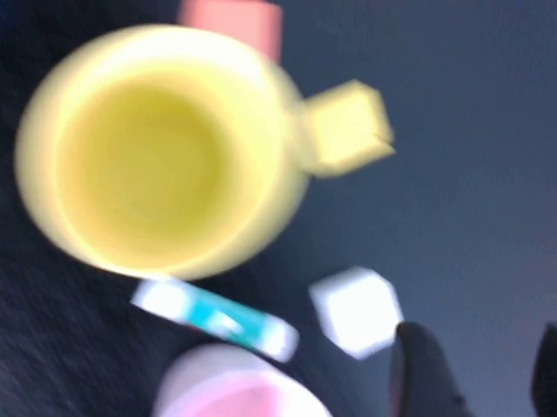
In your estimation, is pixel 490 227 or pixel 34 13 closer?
pixel 34 13

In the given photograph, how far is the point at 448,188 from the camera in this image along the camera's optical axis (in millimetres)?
309

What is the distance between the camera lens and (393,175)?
0.984 feet

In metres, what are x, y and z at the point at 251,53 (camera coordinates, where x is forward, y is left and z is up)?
(0.271, 0.010, 0.083)

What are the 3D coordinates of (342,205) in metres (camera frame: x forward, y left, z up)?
(0.294, -0.040, 0.005)

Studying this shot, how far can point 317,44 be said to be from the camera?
28.1 centimetres

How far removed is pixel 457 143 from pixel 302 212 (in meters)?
0.102

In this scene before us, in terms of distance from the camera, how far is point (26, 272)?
25.4 cm

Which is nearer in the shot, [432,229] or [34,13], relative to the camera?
[34,13]

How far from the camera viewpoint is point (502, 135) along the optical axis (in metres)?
0.317

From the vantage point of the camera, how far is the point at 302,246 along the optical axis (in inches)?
11.42

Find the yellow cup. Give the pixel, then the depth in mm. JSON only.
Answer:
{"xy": [160, 147], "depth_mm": 263}

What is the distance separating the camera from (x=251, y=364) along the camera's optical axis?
0.809 feet

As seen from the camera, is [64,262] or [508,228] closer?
[64,262]

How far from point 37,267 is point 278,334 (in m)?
0.127

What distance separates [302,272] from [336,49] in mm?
123

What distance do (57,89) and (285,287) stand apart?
0.153 meters

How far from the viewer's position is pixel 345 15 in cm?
28.4
